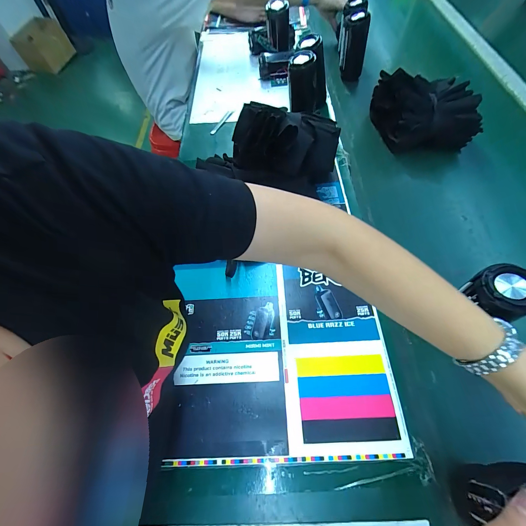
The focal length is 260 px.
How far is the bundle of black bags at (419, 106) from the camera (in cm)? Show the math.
Opposite edges: (369, 115), (481, 115)
Physical span ≈ 25.9 cm
Span in the image = 481 − 369 = 112 px
Distance from the camera = focal length × physical span ÷ span in the image = 260 × 25.9 ÷ 112 = 60.1 cm
